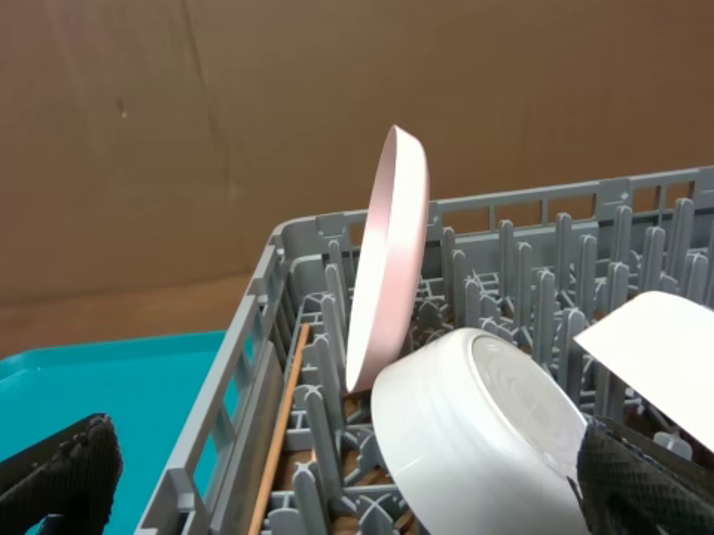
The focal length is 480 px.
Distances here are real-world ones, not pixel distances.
dist the spot at pixel (x=73, y=150) to the spot at pixel (x=228, y=308): 26.9 cm
estimated depth of the spot at pixel (x=366, y=121): 56.0 cm
nearer the camera, the spot at pixel (x=73, y=150) or the spot at pixel (x=597, y=219): The spot at pixel (x=597, y=219)
the spot at pixel (x=228, y=308)/the spot at pixel (x=670, y=201) closer to camera: The spot at pixel (x=670, y=201)
camera-to-spot at pixel (x=208, y=306) distance: 56.6 cm
est. distance the spot at pixel (x=534, y=214) to the spot at pixel (x=366, y=121): 21.6 cm
distance the spot at pixel (x=670, y=201) to the spot at pixel (x=597, y=219): 7.4 cm
